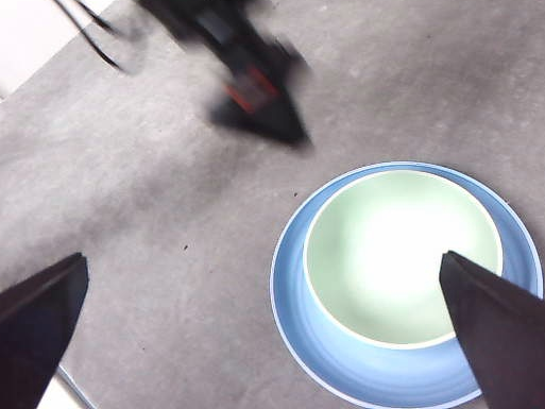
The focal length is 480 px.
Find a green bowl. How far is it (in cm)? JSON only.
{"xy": [376, 241], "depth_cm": 40.8}
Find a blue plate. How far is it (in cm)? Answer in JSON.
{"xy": [372, 376], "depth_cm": 34.6}
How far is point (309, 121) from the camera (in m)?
0.522
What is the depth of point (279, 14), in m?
0.659
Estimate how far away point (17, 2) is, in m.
1.331
